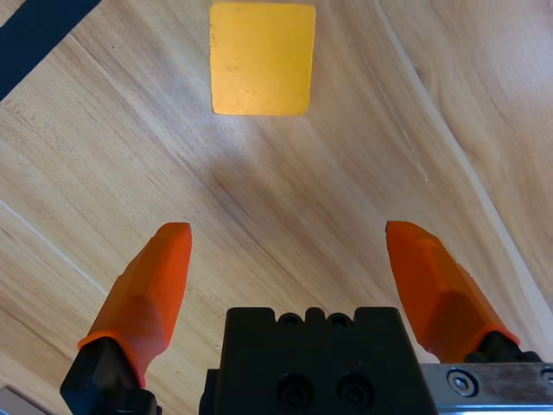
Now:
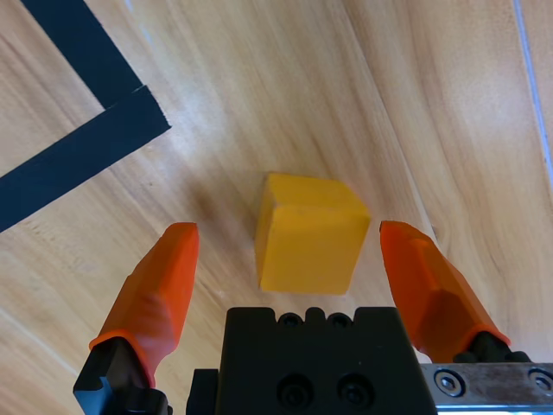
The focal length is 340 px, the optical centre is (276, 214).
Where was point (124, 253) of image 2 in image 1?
[100, 128]
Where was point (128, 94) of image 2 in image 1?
out of view
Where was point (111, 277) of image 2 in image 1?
[92, 157]
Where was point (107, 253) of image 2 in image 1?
[85, 130]
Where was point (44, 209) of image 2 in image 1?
[20, 85]
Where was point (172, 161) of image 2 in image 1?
[129, 17]
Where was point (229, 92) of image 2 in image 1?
out of view
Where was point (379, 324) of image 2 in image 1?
on the gripper
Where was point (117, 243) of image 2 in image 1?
[92, 117]
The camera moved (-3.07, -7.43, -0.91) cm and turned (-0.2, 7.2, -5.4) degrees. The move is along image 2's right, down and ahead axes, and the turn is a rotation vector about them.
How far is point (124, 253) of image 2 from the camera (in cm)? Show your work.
Same point in image 1: (100, 128)
Lens distortion: small
With the camera's turn undone = (100, 128) rotated by (0.2, -7.2, 5.4) degrees = (52, 101)
Disparity in y = 101 - 253 = -152 px
Pixels from centre = 101 - 214 = -113 px
Depth = (focal length × move down - pixels from centre × move ahead) / disparity = (340 × (-7.43) - (-113) × (-0.91)) / (-152) = (-2526.2 - 102.83) / (-152) = -2629.03 / (-152) = 17.3 cm
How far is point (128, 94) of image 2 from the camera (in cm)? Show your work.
Same point in image 1: out of view, so can't triangulate
Estimated depth ≈ 14.2 cm
